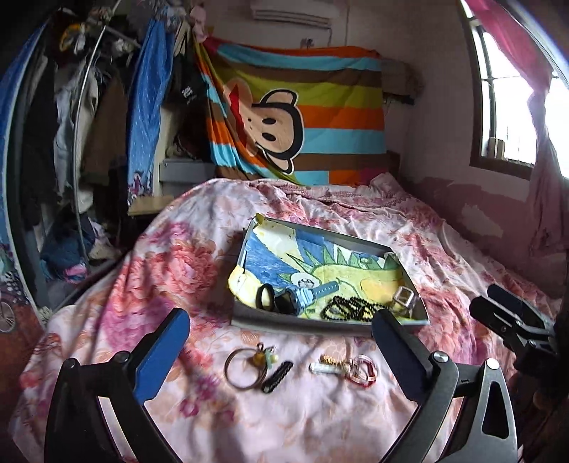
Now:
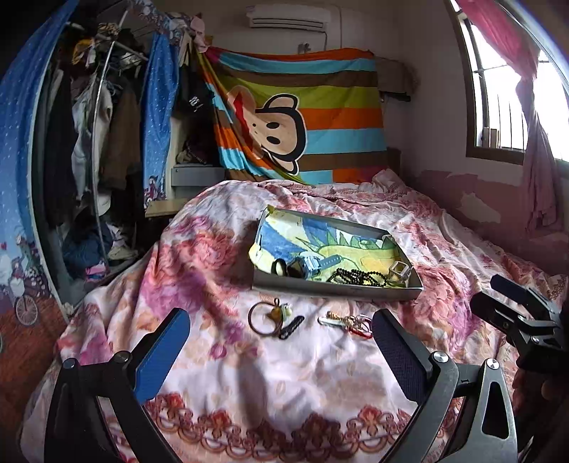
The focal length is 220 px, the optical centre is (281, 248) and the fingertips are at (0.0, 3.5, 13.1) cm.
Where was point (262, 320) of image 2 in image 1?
[241, 367]
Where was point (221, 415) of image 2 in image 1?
out of view
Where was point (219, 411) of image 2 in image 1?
out of view
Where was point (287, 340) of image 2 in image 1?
[271, 394]
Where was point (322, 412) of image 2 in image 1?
out of view
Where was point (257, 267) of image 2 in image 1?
[238, 298]
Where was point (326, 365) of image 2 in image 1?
[317, 427]
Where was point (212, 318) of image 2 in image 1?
[182, 366]
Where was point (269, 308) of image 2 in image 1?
[251, 352]
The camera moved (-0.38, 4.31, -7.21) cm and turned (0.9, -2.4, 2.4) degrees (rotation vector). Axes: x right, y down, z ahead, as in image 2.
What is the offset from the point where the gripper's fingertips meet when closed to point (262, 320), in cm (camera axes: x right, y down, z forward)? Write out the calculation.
Same point in image 1: (241, 367)
Lens distortion: too large to triangulate
Depth: about 29.8 cm
Right of the camera: about -2.7 cm
Down from the camera: about 10.2 cm
Offset = (right, down, depth) - fingertips = (-2.7, 10.2, 29.8) - (0.0, 3.5, 13.1) = (-2.7, 6.7, 16.7) cm
Is that point where the fingertips would close? no
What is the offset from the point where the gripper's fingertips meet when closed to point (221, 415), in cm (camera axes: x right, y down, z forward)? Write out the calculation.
Same point in image 1: out of view, so can't triangulate
Depth: about 16.2 cm
Right of the camera: about -5.9 cm
Down from the camera: about 16.2 cm
Offset = (right, down, depth) - fingertips = (-5.9, 16.2, 16.2) - (0.0, 3.5, 13.1) = (-5.9, 12.7, 3.1) cm
Is that point where the fingertips would close? no
